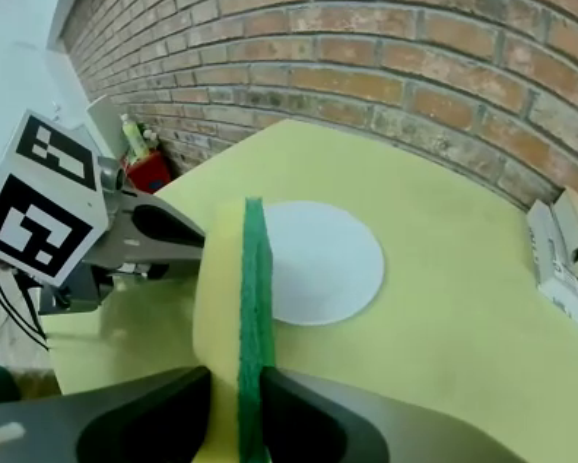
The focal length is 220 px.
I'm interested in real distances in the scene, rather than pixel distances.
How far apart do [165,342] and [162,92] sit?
948 mm

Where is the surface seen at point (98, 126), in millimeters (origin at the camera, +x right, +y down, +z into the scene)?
(-856, -538, 767)

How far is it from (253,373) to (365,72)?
474 millimetres

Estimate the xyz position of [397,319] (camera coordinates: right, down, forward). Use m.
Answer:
(0.101, 0.075, 0.187)

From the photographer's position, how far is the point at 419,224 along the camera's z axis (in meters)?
0.273

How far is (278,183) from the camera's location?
12.89 inches

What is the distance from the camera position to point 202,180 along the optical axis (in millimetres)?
339

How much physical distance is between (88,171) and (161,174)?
40.90 inches

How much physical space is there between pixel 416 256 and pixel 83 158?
312mm

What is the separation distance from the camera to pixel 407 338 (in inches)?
6.88

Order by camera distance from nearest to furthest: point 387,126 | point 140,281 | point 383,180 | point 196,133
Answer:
1. point 140,281
2. point 383,180
3. point 387,126
4. point 196,133

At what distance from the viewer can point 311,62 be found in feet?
1.328

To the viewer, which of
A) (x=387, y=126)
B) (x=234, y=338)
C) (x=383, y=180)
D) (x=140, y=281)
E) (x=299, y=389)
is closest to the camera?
(x=299, y=389)

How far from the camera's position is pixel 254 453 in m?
0.075

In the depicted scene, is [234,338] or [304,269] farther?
[304,269]

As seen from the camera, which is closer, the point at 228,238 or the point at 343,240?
the point at 228,238

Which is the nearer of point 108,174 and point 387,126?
point 108,174

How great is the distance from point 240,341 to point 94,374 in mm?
181

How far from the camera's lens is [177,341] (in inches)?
6.44

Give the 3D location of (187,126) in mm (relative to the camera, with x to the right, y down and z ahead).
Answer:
(-375, -423, 774)

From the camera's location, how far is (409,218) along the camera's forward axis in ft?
0.918

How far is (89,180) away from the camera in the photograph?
99mm

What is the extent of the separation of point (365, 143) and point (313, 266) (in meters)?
0.310
